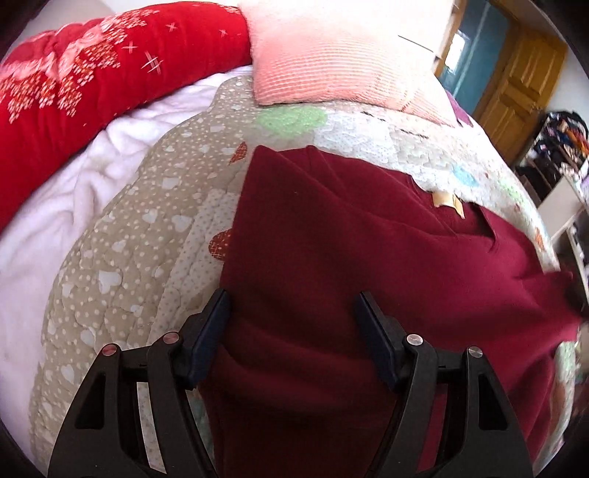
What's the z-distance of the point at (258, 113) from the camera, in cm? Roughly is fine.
24
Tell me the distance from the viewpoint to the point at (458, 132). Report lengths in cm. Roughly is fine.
36
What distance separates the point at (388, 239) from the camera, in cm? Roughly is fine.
13
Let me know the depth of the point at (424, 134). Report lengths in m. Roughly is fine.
0.29
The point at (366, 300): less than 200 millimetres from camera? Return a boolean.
true
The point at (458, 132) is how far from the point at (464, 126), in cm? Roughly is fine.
13
